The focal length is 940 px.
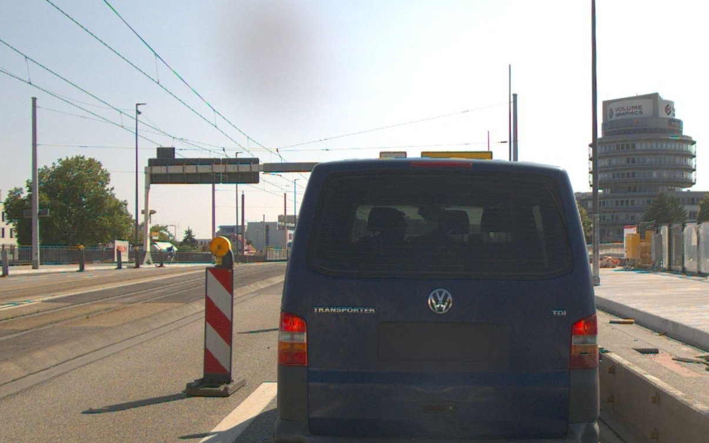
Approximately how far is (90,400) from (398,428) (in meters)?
4.93

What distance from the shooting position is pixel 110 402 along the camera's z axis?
897cm

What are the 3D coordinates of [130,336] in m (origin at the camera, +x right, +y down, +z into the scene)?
(-3.31, 1.65, 14.40)

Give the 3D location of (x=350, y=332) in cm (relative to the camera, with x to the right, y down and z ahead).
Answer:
(-2, 56, 501)

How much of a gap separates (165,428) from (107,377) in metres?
3.03

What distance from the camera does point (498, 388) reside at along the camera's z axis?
4.87 metres

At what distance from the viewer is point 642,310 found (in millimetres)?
18578

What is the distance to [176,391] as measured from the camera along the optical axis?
9.58 meters

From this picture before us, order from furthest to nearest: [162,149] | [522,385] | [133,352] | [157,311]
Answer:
[162,149] → [157,311] → [133,352] → [522,385]

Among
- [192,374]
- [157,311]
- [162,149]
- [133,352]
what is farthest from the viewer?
[162,149]

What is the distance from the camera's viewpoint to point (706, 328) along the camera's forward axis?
14385mm

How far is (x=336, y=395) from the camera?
500 cm

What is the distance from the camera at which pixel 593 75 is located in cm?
2797

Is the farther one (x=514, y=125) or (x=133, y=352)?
(x=514, y=125)

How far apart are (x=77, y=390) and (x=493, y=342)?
578 centimetres

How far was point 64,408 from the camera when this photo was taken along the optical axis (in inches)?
339

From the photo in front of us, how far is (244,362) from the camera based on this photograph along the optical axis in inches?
461

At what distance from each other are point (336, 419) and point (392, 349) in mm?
457

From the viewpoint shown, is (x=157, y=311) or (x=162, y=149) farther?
(x=162, y=149)

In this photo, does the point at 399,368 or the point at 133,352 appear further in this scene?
the point at 133,352

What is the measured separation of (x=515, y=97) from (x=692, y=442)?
167ft

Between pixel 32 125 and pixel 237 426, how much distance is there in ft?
177

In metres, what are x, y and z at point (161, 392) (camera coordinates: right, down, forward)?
(-1.89, 1.61, 9.46)
